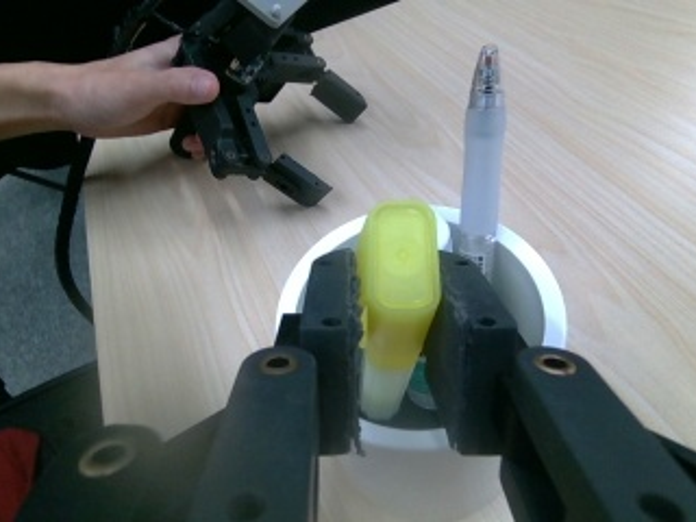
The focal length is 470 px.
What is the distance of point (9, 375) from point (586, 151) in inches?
51.47

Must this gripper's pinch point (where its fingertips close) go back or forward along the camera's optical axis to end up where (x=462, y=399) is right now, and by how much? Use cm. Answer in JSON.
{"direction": "back", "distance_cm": 3.5}

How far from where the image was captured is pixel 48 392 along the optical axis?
1.363 feet

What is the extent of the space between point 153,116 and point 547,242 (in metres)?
0.280

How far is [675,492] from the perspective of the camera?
1.86 inches

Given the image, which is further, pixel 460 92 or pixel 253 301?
pixel 460 92

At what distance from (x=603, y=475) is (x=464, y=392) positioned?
0.094 feet

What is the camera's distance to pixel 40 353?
1155mm

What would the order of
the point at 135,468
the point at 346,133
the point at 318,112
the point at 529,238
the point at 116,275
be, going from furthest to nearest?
the point at 318,112 > the point at 346,133 > the point at 116,275 > the point at 529,238 > the point at 135,468

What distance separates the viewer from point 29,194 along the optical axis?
1603 millimetres

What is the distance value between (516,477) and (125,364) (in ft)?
0.803

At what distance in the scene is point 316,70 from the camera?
0.352 metres

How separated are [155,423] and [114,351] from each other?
58 mm

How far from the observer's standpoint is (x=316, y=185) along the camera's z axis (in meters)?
0.298

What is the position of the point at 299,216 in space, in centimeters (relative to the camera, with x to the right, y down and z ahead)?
(-3.3, -3.0, 31.7)

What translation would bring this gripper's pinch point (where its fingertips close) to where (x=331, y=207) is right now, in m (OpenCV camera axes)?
(-0.020, -0.042, 0.205)

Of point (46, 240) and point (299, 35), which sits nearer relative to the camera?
point (299, 35)

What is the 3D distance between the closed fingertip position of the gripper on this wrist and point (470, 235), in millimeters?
50

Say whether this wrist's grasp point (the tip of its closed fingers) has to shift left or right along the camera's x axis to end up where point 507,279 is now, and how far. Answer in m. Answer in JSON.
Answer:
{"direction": "right", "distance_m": 0.044}

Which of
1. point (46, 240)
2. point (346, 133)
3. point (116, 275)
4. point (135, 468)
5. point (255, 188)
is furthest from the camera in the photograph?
point (46, 240)

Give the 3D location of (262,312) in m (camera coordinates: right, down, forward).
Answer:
(-0.049, 0.029, 0.270)

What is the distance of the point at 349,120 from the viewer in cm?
37.3

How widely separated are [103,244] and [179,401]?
0.149 meters

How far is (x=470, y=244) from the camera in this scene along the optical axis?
0.151m

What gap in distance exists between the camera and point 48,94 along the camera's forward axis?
30.7 cm

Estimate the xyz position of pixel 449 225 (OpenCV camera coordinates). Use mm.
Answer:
(34, -12, 157)

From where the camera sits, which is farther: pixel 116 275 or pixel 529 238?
pixel 116 275
